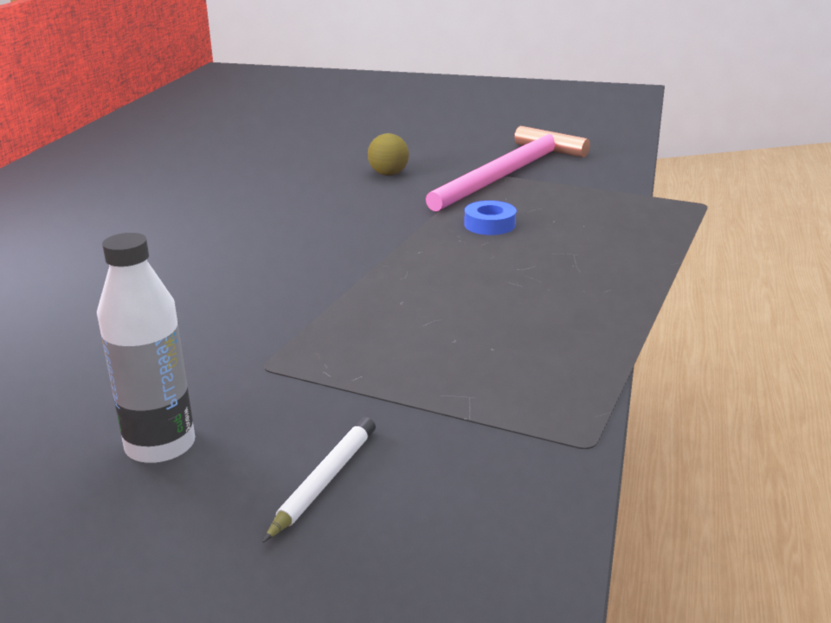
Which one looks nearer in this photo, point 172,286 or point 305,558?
point 305,558

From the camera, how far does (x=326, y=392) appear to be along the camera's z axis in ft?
2.579

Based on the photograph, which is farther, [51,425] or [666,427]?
[666,427]

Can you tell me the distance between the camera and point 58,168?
1.312 m

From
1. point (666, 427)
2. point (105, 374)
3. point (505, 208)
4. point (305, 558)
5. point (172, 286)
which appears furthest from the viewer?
point (666, 427)

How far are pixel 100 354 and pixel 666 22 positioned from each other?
2970 millimetres

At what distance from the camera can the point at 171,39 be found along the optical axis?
5.678ft

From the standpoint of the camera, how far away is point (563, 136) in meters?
1.323

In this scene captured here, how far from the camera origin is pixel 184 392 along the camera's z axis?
0.700 m

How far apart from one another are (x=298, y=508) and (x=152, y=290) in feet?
0.608

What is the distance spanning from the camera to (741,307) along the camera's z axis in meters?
2.487

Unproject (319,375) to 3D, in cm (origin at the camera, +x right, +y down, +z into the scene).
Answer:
(-8.4, 5.6, 80.8)

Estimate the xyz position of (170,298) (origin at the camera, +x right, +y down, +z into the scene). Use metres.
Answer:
(-0.179, -0.010, 0.671)

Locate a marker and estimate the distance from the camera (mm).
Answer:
(320, 477), 664 mm

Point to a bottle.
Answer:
(144, 354)

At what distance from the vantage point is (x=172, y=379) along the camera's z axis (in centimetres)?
68.2

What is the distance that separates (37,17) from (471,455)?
1.041 m

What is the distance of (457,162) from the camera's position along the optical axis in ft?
4.305

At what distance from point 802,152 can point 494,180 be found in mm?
2827
